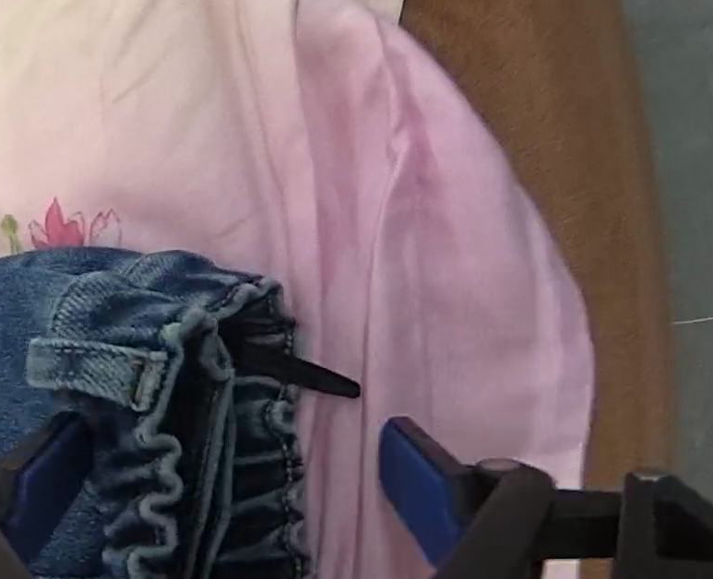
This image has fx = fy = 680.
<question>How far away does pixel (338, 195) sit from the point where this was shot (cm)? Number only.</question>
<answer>19.6</answer>
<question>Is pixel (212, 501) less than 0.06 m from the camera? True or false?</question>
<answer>False.</answer>
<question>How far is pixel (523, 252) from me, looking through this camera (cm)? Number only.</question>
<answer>20.1</answer>
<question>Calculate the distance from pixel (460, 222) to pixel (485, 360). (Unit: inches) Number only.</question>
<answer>1.6</answer>
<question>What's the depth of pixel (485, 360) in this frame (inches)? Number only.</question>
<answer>7.6</answer>
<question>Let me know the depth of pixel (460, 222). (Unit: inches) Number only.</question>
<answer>7.7</answer>
